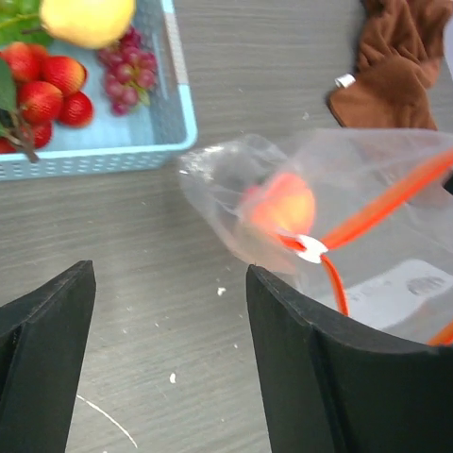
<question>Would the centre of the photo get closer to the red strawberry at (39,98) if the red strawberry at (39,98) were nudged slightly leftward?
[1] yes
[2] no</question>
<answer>2</answer>
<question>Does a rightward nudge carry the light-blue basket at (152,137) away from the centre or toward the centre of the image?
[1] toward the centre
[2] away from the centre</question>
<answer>1</answer>
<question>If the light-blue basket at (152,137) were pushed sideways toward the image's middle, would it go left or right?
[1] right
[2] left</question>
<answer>1</answer>
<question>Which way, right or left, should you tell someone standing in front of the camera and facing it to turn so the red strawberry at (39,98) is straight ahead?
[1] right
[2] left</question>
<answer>1</answer>
